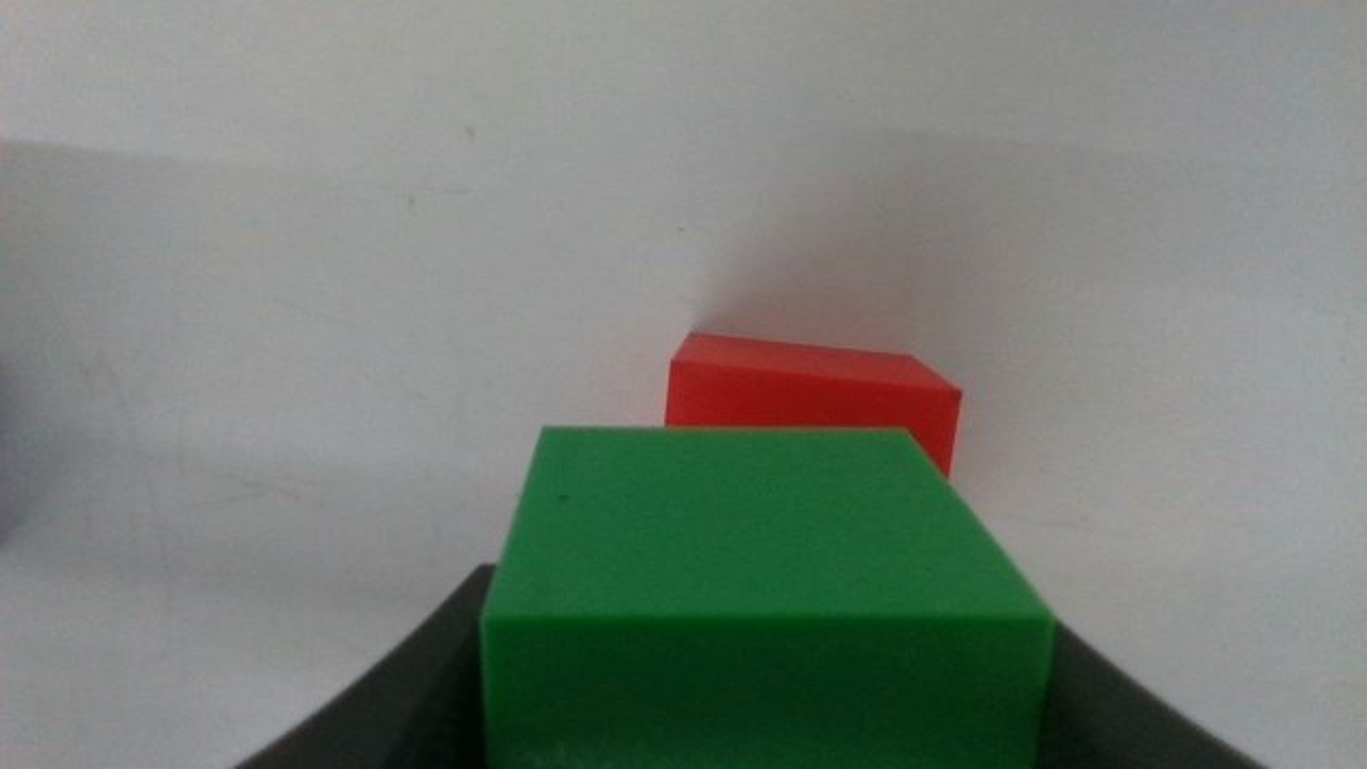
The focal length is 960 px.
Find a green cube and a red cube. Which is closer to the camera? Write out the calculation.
Green cube: at (763, 588), depth ~ 9.9 cm
Red cube: at (812, 400), depth ~ 16.9 cm
Depths: 9.9 < 16.9
Answer: green cube
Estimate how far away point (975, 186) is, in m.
0.207
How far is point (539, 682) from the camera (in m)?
0.092
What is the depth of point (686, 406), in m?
0.170
